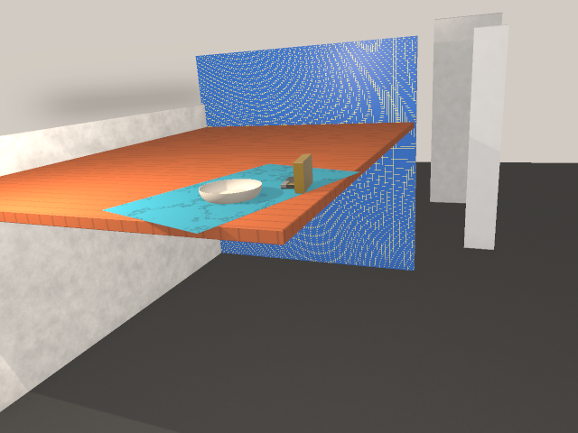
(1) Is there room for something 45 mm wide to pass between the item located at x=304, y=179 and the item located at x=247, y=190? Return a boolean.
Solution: true
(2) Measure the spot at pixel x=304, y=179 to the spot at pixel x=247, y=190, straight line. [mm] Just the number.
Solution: 139
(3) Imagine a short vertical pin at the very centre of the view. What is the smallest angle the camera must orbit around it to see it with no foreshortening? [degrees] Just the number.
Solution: 17
